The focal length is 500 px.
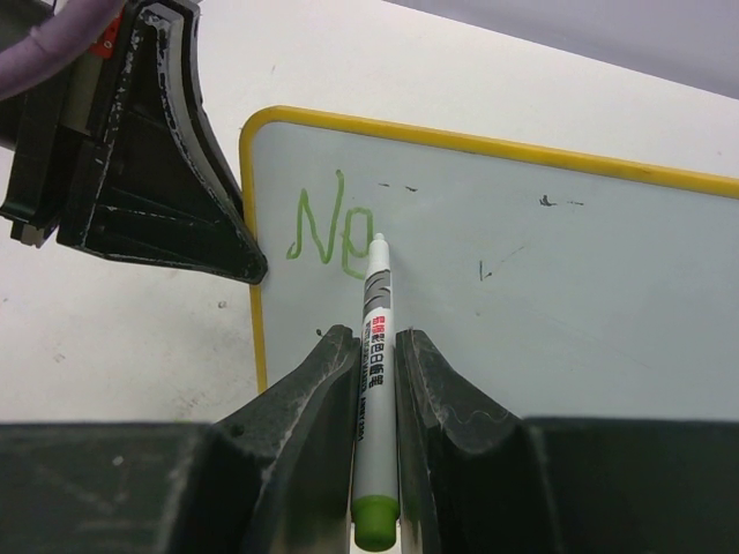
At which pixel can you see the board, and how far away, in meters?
[617, 290], 0.203 meters

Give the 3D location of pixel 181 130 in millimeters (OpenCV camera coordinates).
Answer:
(-73, -57, 196)

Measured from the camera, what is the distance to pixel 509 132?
1.624ft

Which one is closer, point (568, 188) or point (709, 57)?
point (568, 188)

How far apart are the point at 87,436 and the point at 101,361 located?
0.404m

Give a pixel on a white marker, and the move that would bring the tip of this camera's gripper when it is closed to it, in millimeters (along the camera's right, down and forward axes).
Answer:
(377, 300), offset (0, -10, 20)

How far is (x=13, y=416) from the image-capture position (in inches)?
14.46

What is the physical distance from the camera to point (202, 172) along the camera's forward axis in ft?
0.690

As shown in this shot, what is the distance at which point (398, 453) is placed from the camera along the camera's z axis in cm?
10.7

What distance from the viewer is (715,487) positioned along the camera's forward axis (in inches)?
1.15

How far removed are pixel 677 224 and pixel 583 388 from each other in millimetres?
88

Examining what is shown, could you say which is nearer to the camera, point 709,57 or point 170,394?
point 170,394

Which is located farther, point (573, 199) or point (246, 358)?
point (246, 358)

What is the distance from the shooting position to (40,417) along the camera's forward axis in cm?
36.5

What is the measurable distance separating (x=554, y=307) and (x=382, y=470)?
14.0cm

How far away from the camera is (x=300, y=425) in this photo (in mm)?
75

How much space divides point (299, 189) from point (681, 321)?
17.1 centimetres

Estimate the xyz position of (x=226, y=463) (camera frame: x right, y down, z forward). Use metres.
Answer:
(-0.010, 0.013, 0.034)

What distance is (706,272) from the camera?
0.188 m
